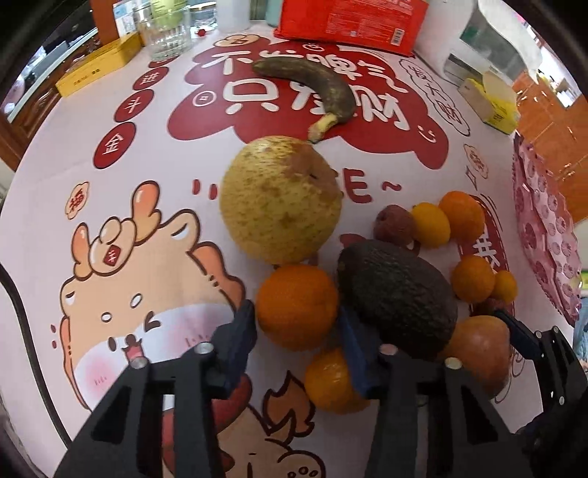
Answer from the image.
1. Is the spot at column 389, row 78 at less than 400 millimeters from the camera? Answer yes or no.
yes
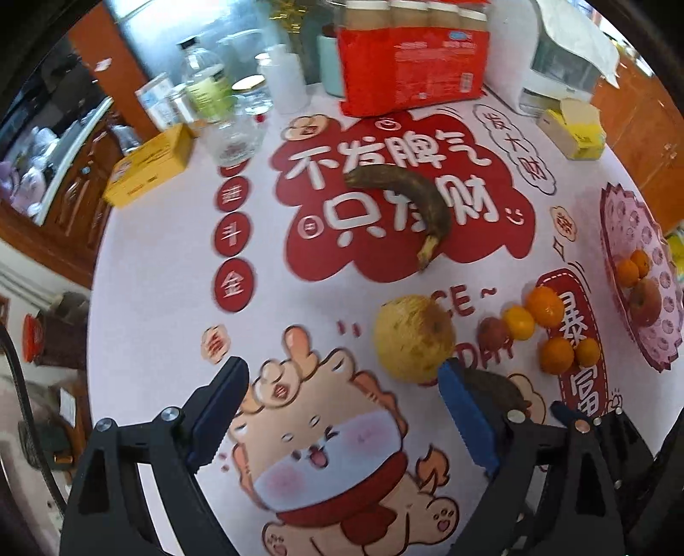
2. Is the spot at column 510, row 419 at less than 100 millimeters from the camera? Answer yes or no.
yes
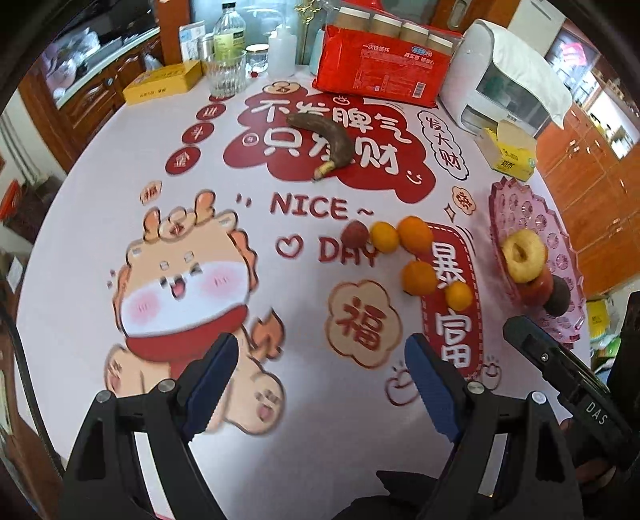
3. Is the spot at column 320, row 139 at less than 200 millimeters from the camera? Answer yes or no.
no
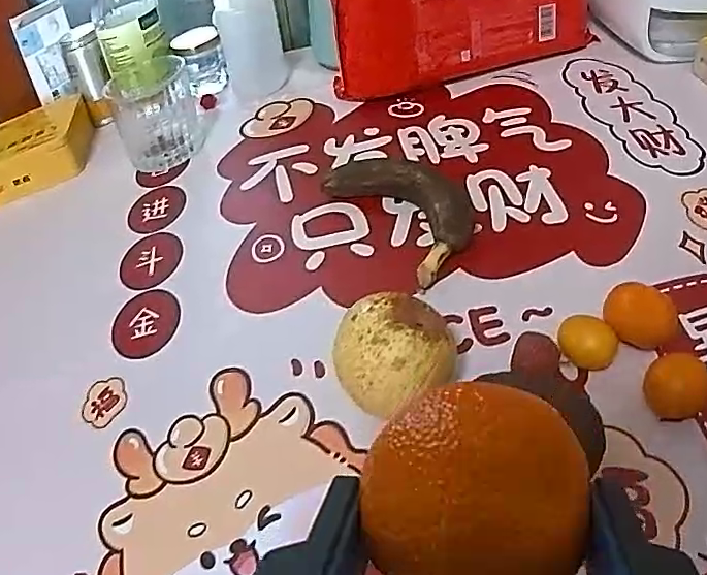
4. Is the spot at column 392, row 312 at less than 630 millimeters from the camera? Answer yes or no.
yes
